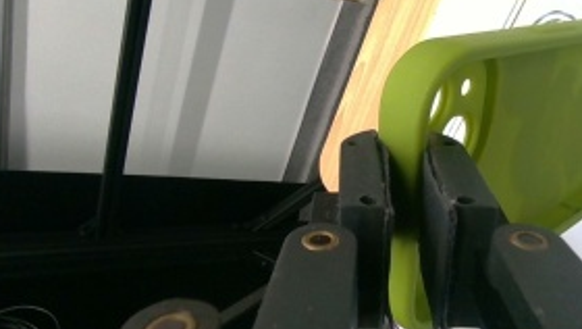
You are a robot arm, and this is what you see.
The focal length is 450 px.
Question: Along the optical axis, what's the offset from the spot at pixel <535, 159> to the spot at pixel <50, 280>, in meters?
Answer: 1.051 metres more distance.

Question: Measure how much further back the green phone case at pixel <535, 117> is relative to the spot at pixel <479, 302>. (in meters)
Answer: The gap is 0.056 metres.

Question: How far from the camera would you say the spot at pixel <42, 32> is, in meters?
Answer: It's roughly 1.157 metres from the lens.

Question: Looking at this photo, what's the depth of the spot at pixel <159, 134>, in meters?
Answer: The spot at pixel <159, 134> sits about 1.423 metres away.

